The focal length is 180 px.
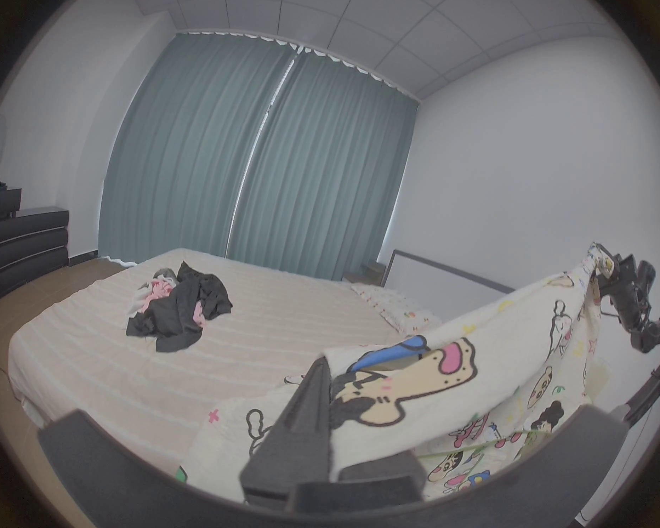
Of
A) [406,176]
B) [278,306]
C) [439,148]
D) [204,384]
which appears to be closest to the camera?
[204,384]

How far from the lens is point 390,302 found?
123.1 centimetres

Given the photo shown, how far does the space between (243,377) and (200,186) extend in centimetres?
180.8

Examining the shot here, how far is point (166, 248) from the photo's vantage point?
4.949 feet

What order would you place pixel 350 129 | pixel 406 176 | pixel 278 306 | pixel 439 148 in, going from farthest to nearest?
1. pixel 406 176
2. pixel 350 129
3. pixel 439 148
4. pixel 278 306

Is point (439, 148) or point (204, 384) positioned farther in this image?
point (439, 148)

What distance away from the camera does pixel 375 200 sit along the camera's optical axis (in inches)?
78.48

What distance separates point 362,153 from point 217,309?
6.496 ft

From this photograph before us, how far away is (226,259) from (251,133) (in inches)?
48.80

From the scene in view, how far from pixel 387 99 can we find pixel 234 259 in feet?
8.470

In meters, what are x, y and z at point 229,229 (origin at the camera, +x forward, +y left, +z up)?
(1.650, 0.986, 0.338)

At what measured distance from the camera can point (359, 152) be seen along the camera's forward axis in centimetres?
180.0

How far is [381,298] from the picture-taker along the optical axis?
4.251 feet

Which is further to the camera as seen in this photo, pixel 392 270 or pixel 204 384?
pixel 392 270

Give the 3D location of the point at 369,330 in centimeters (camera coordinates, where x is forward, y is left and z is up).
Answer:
(92.7, -20.7, -35.1)

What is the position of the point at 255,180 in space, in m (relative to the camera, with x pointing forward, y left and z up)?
(1.609, 0.718, 0.808)

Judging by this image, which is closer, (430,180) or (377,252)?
(430,180)

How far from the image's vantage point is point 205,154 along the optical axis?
140.8cm

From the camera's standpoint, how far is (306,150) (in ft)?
5.436

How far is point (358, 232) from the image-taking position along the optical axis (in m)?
2.042

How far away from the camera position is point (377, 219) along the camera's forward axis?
205.8 cm

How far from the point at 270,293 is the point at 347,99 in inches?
84.78

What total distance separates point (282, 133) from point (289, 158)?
0.281 m
